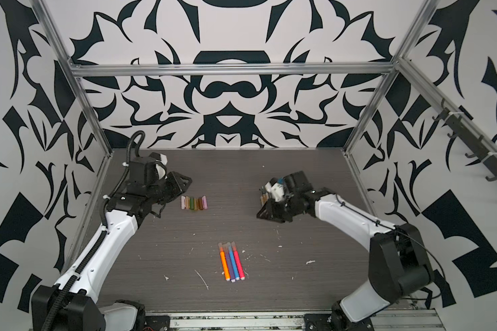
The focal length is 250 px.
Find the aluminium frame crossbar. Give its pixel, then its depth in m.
(154, 68), 0.958 m
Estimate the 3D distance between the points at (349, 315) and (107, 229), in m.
0.613
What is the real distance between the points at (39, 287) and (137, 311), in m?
0.307
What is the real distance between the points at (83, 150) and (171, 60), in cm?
52.3
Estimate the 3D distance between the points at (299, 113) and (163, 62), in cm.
61.4
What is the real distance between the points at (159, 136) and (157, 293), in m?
0.698
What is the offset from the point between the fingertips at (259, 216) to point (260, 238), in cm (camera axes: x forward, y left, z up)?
5.3, -1.1, -9.1
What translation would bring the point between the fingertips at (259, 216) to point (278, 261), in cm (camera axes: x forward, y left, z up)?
0.2, -6.6, -15.8
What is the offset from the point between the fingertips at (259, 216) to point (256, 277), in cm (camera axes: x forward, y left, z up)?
-3.6, 1.6, -19.9
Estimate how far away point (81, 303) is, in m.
0.391
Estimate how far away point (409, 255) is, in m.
0.500
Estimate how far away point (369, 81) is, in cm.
101.1
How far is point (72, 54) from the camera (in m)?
0.923
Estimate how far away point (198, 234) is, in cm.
95.5
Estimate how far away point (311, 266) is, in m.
0.881
